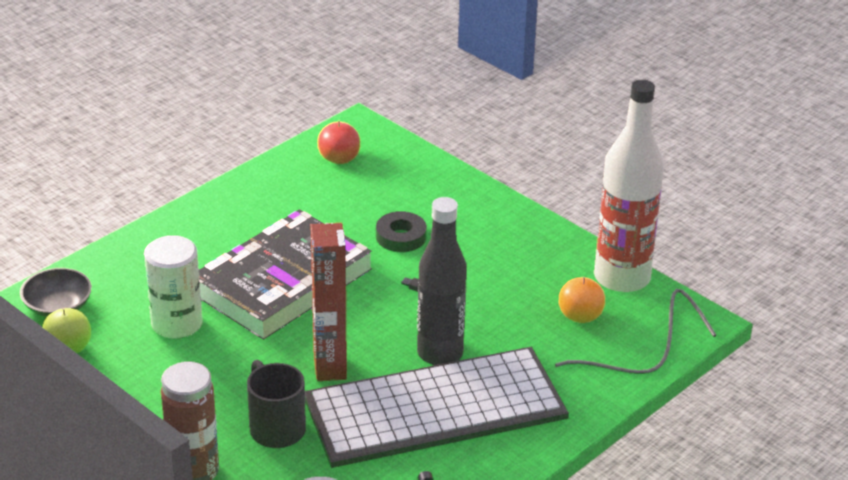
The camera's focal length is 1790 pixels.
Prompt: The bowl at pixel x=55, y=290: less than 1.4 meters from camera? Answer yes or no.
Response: No.

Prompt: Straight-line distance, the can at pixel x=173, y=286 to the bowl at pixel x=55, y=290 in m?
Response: 0.21 meters.

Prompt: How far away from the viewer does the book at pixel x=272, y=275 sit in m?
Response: 2.35 meters.

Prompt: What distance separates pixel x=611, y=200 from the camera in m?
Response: 2.32 meters.

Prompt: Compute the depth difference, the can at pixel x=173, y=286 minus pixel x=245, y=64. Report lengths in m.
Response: -1.83 meters.

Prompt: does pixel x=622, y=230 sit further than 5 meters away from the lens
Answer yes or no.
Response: No.

